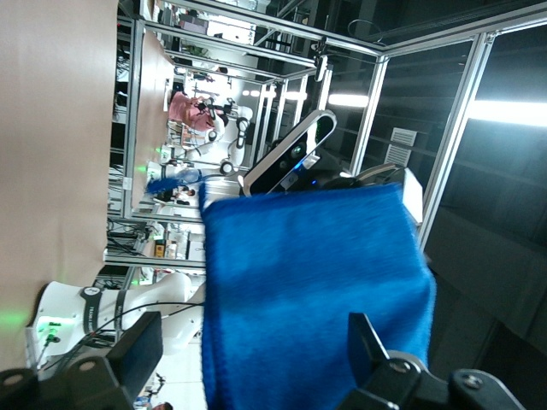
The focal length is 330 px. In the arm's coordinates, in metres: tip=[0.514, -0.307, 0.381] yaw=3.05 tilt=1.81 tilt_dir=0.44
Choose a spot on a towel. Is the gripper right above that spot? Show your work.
Towel: pixel (297, 260)
Going straight down, the gripper lands at: (255, 333)
Error right in the image ≈ 0.006 m
Error up in the image ≈ -0.037 m (measured in the arm's xy plane; from this camera angle, the point appears above the landing spot)
Image right, in the arm's axes = (cos(yaw), sin(yaw)) = (cos(3.05), sin(3.05)) = (-0.996, 0.091)
Image up, in the arm's axes = (-sin(yaw), cos(yaw)) = (-0.091, -0.996)
Move = error right × image right + error up × image up = 0.006 × (-0.996, 0.091) + (-0.037) × (-0.091, -0.996) = (-0.003, 0.037) m
New position = tip + move = (0.514, -0.307) + (-0.003, 0.037) = (0.511, -0.270) m
Distance to move = √((-0.003)² + 0.037²) = 0.037 m
Lined up (within 0.02 m)? 0.037 ≥ 0.02, so no
